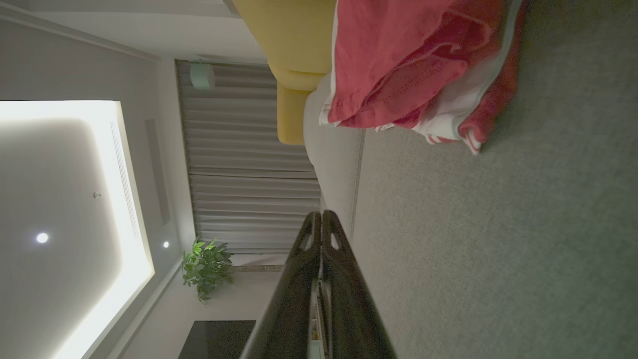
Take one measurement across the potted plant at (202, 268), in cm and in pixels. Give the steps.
Actual size ≈ 69.9 cm
Edges: (184, 283), (225, 251)
Apparent size = √((225 - 184)² + (283 - 251)²) = 52 px
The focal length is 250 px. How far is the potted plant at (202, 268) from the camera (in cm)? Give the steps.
Depth = focal length × actual size / apparent size = 250 × 69.9 / 52 = 336.1 cm
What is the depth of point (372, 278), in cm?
31.0
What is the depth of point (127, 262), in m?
2.57
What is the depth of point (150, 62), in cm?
303.7
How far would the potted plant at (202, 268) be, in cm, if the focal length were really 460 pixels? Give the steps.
Depth = focal length × actual size / apparent size = 460 × 69.9 / 52 = 618.3 cm
